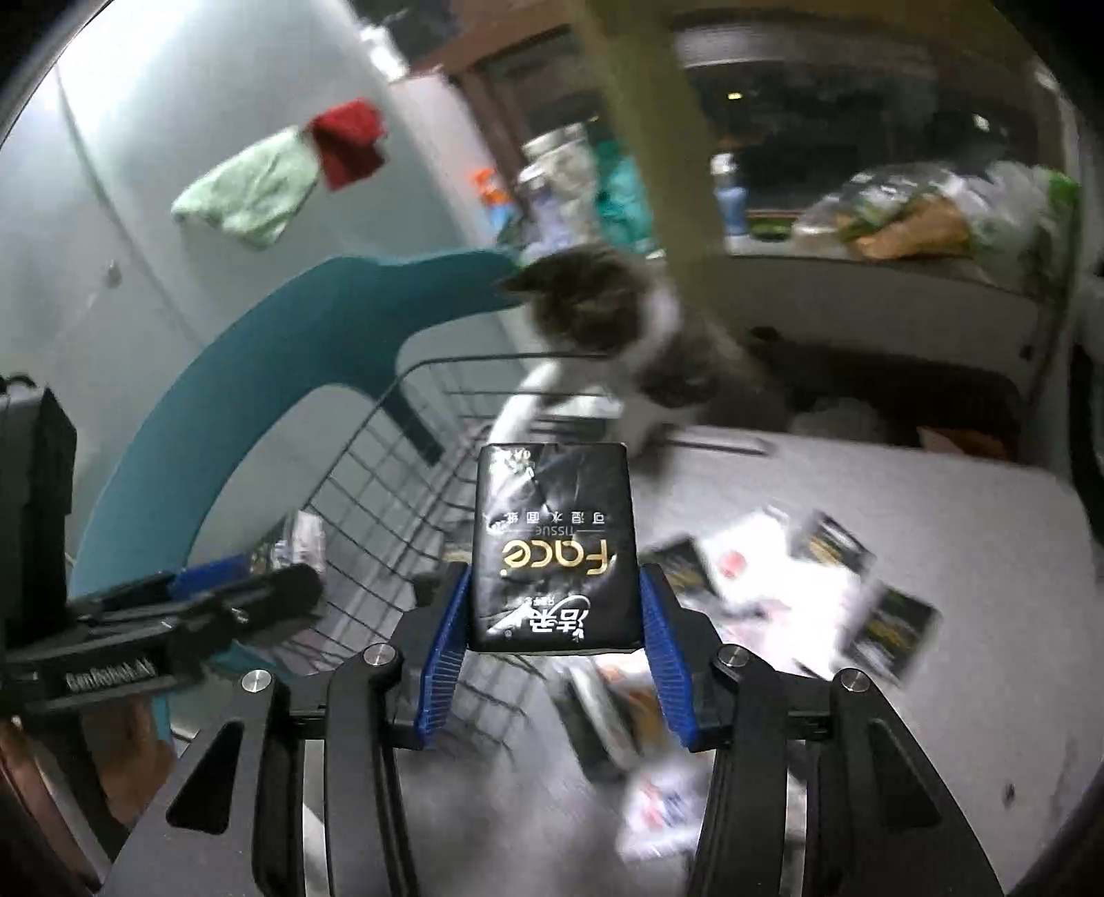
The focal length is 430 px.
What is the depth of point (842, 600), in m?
0.19
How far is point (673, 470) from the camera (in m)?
0.33
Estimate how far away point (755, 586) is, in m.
0.23
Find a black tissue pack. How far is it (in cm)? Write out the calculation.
Pixel: (553, 553)
Edge pixels: (473, 548), (635, 548)
Apparent span = 635 - 473 = 162 px
Physical span ≈ 4.7 cm
Depth = focal length × physical span / apparent span = 430 × 4.7 / 162 = 12.5 cm
